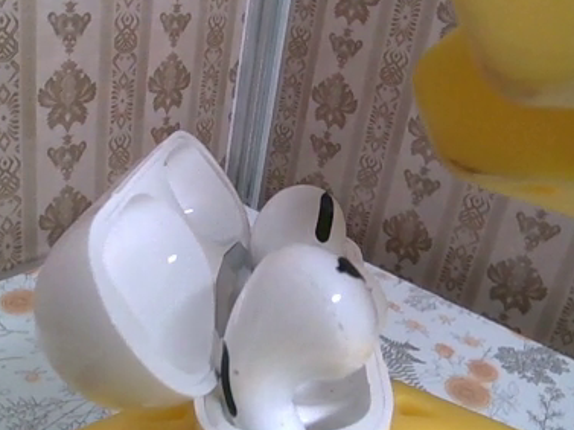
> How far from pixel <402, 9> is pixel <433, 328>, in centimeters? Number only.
35.9
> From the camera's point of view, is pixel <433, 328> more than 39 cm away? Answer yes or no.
yes
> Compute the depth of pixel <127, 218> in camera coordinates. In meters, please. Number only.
0.064
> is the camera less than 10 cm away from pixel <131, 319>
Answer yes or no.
yes
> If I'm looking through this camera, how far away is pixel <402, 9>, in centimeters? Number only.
67.9
